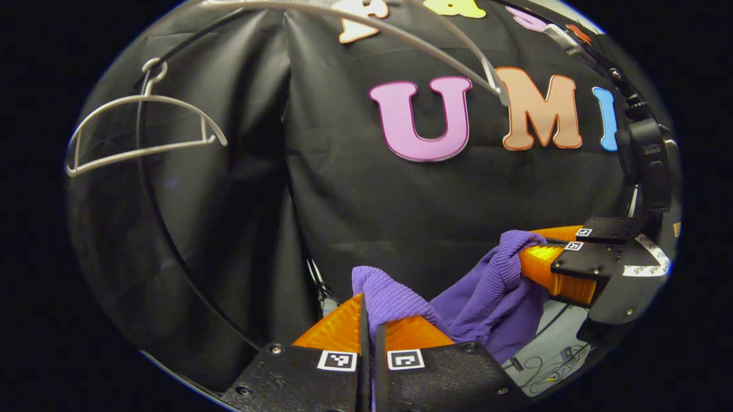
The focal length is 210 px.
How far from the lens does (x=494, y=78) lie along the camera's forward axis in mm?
141

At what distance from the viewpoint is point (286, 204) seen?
0.675 meters

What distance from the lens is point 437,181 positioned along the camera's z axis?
1.838ft

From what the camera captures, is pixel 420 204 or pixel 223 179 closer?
pixel 223 179

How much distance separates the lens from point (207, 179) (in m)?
0.403

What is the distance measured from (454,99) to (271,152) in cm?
57.7

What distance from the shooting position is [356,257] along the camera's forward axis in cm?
69.5

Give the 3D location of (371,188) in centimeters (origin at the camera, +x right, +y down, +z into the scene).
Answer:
(1.6, -6.1, 62.2)

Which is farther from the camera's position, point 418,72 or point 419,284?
point 419,284

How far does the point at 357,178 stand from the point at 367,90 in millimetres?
312

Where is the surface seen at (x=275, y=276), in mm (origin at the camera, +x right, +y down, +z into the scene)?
(-286, 255, 580)

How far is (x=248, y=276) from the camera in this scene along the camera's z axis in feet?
1.631

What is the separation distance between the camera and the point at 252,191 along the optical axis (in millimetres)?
537

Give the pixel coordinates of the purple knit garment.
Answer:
[476, 297]

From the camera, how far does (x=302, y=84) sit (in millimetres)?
592

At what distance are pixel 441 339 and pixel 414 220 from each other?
0.545m

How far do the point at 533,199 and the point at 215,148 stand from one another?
2.947 ft
